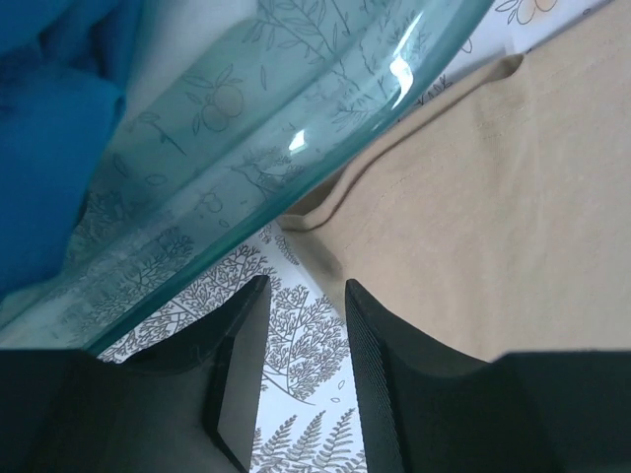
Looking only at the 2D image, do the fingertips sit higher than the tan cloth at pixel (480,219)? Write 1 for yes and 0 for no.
0
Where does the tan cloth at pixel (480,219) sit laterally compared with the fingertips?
right by 8.8 centimeters
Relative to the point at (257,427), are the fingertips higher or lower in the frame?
higher
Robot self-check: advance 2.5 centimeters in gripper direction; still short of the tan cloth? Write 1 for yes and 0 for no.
1
